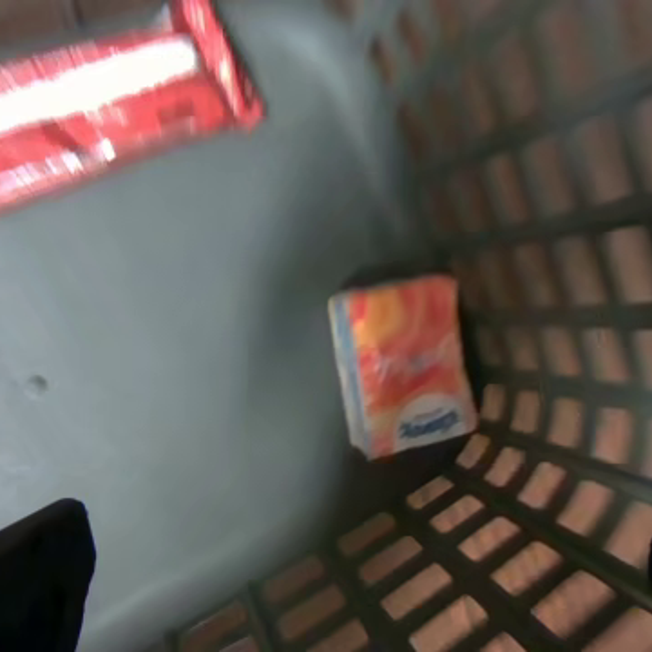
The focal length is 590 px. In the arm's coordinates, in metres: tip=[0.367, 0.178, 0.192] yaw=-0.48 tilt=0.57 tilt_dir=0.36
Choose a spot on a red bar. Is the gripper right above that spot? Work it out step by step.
Red bar: pixel (0, 125)
Where the gripper would land: (207, 389)
Offset right in the picture ≈ -0.075 m
Offset up in the picture ≈ 0.100 m
Picture right, in the arm's axes = (cos(yaw), sin(yaw)) = (cos(-0.48), sin(-0.48)) = (0.887, -0.462)
Picture up, in the arm's axes = (-sin(yaw), cos(yaw)) = (0.462, 0.887)
Move = offset right × picture right + offset up × picture up = -0.075 × (0.887, -0.462) + 0.100 × (0.462, 0.887) = (-0.020, 0.123) m
Goal = tip + move = (0.367, 0.178) + (-0.020, 0.123) = (0.347, 0.301) m
Distance to move = √((-0.020)² + 0.123²) = 0.125 m
Lined up (within 0.02 m)? 0.125 ≥ 0.02, so no
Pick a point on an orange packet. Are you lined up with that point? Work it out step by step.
Orange packet: pixel (406, 368)
Where the gripper would land: (207, 389)
Offset right in the picture ≈ 0.081 m
Offset up in the picture ≈ 0.009 m
Picture right, in the arm's axes = (cos(yaw), sin(yaw)) = (cos(-0.48), sin(-0.48)) = (0.887, -0.462)
Picture up, in the arm's axes = (-sin(yaw), cos(yaw)) = (0.462, 0.887)
Move = offset right × picture right + offset up × picture up = 0.081 × (0.887, -0.462) + 0.009 × (0.462, 0.887) = (0.076, -0.029) m
Goal = tip + move = (0.367, 0.178) + (0.076, -0.029) = (0.443, 0.149) m
Distance to move = √(0.076² + (-0.029)²) = 0.081 m
Lined up (within 0.02 m)? 0.081 ≥ 0.02, so no
